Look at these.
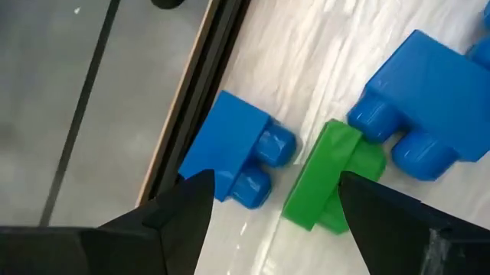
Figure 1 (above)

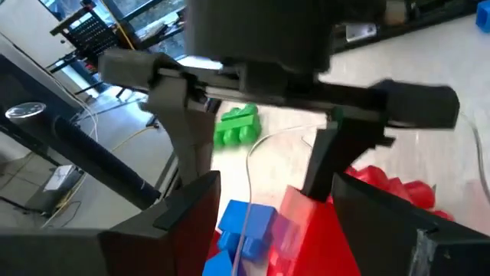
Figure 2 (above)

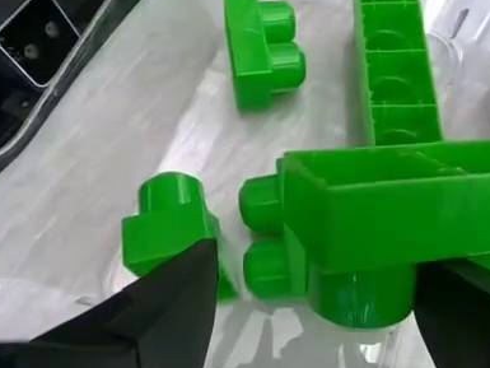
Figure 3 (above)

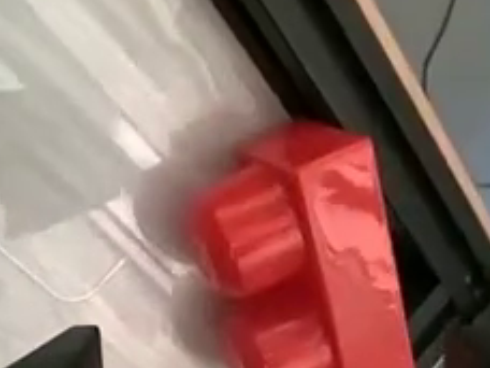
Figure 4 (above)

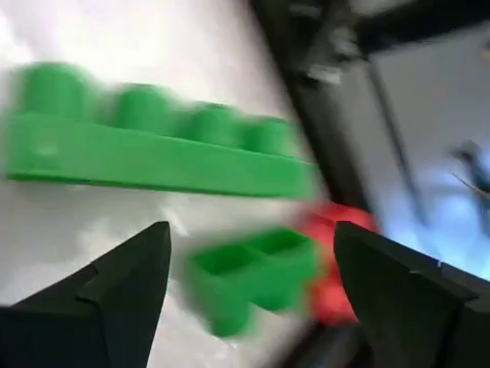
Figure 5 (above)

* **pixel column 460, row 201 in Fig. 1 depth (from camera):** 14.3 cm
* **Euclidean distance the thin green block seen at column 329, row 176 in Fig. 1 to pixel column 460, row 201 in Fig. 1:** 8.2 cm
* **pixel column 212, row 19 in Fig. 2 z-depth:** 7.4 cm
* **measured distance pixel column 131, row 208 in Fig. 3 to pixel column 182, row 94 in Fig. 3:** 7.9 cm
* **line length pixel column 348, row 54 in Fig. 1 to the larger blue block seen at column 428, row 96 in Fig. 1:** 6.1 cm
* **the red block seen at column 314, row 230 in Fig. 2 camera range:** 13.3 cm
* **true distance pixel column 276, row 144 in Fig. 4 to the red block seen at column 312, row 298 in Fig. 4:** 3.7 cm
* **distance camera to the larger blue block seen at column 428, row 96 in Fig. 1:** 12.3 cm
